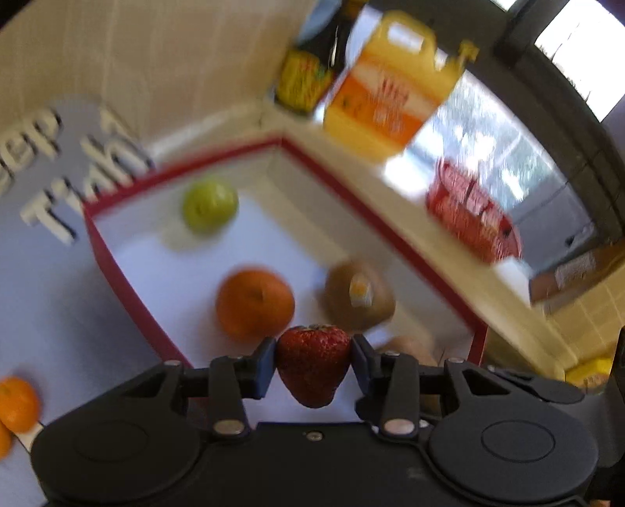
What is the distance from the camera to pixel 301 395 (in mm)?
126

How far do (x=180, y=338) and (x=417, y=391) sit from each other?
0.172 m

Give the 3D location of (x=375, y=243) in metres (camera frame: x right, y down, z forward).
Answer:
(0.063, -0.028, 0.287)

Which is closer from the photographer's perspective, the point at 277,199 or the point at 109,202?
the point at 109,202

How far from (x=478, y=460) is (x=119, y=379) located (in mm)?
203

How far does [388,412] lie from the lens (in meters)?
0.065

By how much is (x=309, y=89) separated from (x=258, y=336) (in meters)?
0.358

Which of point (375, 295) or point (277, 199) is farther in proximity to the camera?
point (277, 199)

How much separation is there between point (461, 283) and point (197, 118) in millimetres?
452

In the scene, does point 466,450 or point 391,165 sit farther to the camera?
point 391,165

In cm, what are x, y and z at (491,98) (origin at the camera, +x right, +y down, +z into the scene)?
(28.3, -27.6, 33.7)

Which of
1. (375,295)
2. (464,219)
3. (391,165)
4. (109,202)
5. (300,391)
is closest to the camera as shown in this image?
(300,391)

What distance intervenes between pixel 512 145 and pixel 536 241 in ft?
0.696

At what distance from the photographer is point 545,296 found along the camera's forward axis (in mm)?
444

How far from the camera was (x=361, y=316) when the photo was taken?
23.0 centimetres

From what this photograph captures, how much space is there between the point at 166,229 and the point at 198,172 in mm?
57

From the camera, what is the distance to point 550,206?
407mm

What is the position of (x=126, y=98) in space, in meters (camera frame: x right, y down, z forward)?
(-0.181, -0.167, 0.201)

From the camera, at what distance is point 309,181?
0.300 metres

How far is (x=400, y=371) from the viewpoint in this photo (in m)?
0.088

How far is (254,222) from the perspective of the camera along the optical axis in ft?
0.918

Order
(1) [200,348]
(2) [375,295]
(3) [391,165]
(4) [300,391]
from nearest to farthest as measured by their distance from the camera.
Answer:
(4) [300,391] < (1) [200,348] < (2) [375,295] < (3) [391,165]

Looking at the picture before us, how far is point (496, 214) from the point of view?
1.512ft
